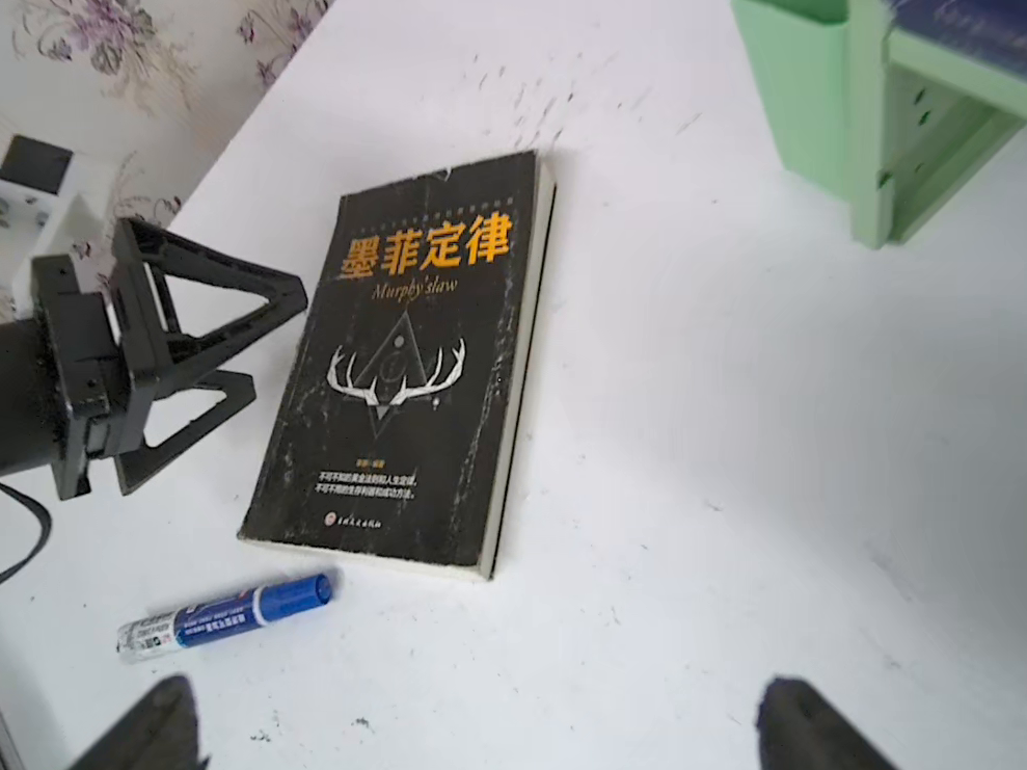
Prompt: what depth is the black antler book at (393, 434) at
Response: ~358 millimeters

